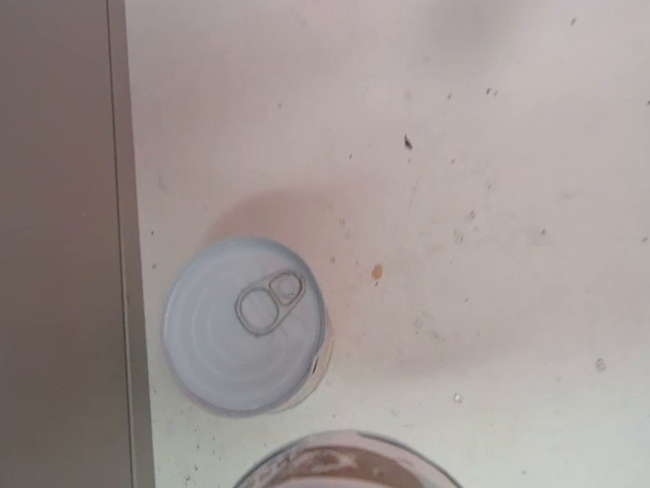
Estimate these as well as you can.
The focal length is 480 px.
- Quick check: width of the white-lidded tin at [245, 316]? [millimeters] Number only.
= 73
